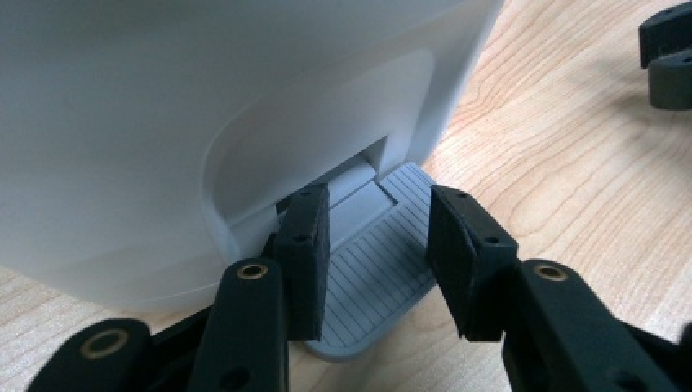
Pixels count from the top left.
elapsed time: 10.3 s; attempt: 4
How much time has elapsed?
10.3 seconds have elapsed.
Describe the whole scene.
Two black gripper fingers reach in from the bottom of the view, on either side of a grey ribbed pedal. The pedal sticks out of a recess in a smooth, pale plastic body. Everything rests on a light surface with wood grain, and part of another dark object shows at the upper right.
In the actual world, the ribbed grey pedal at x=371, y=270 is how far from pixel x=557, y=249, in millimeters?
around 75 mm
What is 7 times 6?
It's 42.
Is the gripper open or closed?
It's open.
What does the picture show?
A robot gripper with black fingers is positioned around a ribbed grey pedal at the base of a pale plastic container on a wood-grain surface.
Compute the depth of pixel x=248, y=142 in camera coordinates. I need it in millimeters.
around 69 mm
